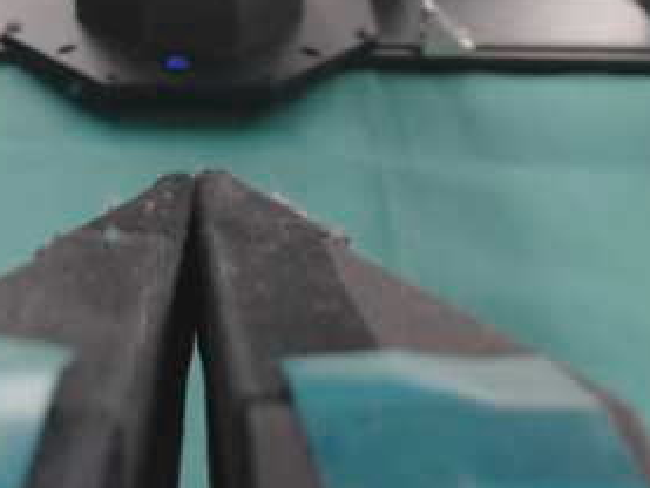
How far does point (301, 83) lie from the point of view of this shot? Answer: Roughly 80.0 cm
What is the true 3D distance from point (604, 292) to point (576, 256)? Answer: Roughly 0.7 cm
What is the distance between point (371, 193) and point (153, 156), measured point to point? Answer: Roughly 11.2 cm
Okay, point (576, 256) versus point (153, 156): which one's closer to the camera? Answer: Point (576, 256)
Pick the nearer of point (533, 172) and point (604, 292). Answer: Point (604, 292)
Estimate the distance between the camera and point (92, 8). Answer: Roughly 79.7 cm
How far is point (371, 193) from where the picture was taken? Answer: Roughly 73.7 cm
